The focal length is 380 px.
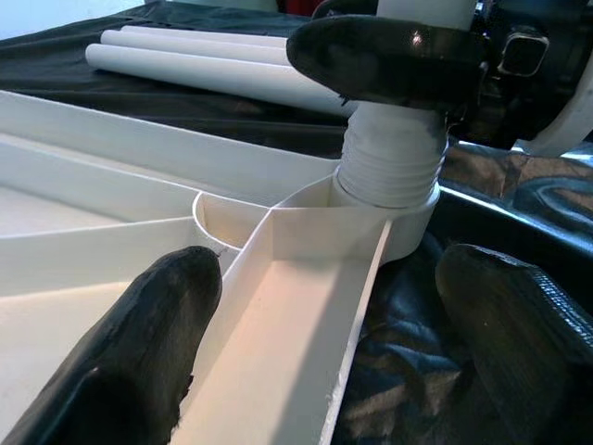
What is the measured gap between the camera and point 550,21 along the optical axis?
120 millimetres

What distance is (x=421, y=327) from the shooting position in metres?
0.16

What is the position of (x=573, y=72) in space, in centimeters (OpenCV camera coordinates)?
(9.0, -5.0, 12.3)

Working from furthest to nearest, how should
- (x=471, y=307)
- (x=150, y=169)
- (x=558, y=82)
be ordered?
(x=150, y=169) > (x=558, y=82) > (x=471, y=307)

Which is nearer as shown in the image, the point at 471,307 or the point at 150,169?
the point at 471,307

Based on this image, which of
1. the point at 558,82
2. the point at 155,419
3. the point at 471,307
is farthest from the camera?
the point at 558,82

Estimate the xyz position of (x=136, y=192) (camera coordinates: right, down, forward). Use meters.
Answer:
(-0.088, -0.017, 0.201)

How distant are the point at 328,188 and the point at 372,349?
81mm

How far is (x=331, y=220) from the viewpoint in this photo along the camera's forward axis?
182 millimetres

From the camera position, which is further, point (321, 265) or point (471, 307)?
point (321, 265)

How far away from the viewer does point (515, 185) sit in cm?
24.8

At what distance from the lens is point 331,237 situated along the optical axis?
0.613ft

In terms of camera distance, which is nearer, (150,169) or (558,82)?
(558,82)

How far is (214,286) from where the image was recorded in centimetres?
9.8

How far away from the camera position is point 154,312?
0.07 meters

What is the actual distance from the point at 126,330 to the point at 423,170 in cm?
14.4

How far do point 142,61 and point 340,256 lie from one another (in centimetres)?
35.3

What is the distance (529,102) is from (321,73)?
0.250 feet

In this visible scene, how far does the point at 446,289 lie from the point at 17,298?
0.608ft

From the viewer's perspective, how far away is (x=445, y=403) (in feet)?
0.43

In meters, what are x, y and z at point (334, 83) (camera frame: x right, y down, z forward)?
(0.012, -0.050, 0.134)

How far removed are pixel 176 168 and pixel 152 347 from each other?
20.6 centimetres

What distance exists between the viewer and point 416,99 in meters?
0.13
